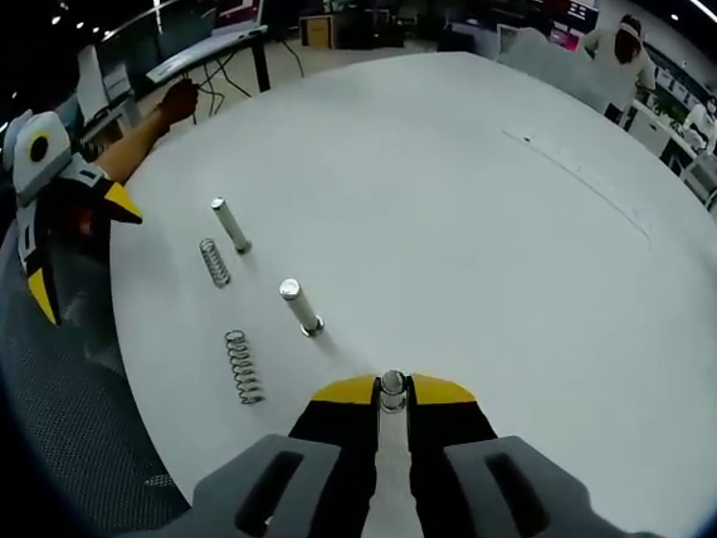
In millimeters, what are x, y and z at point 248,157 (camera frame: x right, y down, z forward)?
(-151, -147, 315)

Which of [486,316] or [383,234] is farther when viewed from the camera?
[383,234]

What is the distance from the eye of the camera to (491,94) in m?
0.431

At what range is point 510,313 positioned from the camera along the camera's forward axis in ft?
0.580

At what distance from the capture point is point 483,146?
305mm

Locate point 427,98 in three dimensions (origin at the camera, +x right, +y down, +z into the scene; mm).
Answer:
(117, -309, 399)

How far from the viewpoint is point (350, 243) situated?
0.223 meters

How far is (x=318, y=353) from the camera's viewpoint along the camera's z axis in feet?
0.567

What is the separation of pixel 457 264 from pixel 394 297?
60 millimetres

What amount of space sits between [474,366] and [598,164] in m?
0.449

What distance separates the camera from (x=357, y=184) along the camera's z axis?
0.265 meters

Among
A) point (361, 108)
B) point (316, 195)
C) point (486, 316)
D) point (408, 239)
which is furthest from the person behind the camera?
point (361, 108)

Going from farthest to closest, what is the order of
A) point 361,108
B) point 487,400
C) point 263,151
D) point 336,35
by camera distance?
point 336,35
point 361,108
point 263,151
point 487,400

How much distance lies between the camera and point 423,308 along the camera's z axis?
0.609ft

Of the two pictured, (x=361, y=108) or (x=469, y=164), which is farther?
(x=361, y=108)

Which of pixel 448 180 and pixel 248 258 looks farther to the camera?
pixel 448 180

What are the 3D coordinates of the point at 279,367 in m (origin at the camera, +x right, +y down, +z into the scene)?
(-0.055, 0.067, 0.168)

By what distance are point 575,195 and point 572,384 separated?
0.247 metres

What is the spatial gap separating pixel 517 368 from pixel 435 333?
2.60 inches

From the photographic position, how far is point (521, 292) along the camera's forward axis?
186 mm

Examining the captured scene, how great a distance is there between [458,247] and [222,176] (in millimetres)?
293

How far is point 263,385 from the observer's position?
162 millimetres

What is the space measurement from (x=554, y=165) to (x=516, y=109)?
0.199m
